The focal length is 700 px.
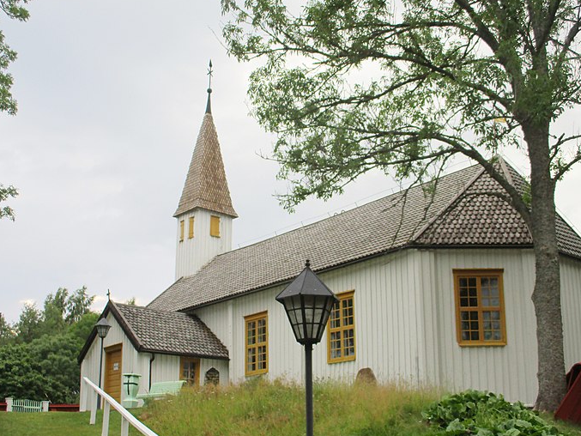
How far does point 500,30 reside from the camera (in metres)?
14.6

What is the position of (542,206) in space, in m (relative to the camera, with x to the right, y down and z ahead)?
(5.48, -0.25, 15.24)

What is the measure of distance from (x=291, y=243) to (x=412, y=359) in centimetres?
980

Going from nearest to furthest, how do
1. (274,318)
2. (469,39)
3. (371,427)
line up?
(371,427), (469,39), (274,318)

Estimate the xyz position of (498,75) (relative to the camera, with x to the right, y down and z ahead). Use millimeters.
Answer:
(4200, -2888, 14256)

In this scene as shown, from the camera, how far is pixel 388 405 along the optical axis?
12315 millimetres

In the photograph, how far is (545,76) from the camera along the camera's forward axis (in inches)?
529

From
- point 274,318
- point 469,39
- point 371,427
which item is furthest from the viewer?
point 274,318

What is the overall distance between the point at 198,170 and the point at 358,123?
19974 mm

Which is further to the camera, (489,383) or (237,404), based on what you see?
(489,383)

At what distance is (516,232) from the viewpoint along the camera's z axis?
18079 mm

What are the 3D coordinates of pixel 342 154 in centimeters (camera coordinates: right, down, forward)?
(113, -138, 1524)

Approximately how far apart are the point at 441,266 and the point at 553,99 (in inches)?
232

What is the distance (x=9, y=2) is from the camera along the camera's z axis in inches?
741

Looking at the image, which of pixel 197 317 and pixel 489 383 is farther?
pixel 197 317

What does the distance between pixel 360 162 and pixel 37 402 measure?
32.5m

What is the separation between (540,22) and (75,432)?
13.2 meters

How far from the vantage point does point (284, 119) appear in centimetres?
1580

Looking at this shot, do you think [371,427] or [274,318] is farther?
[274,318]

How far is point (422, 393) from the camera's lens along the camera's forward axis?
42.8 feet

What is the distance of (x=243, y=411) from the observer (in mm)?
13692

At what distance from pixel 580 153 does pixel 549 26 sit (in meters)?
2.75

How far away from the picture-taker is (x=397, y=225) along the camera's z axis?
2071 centimetres
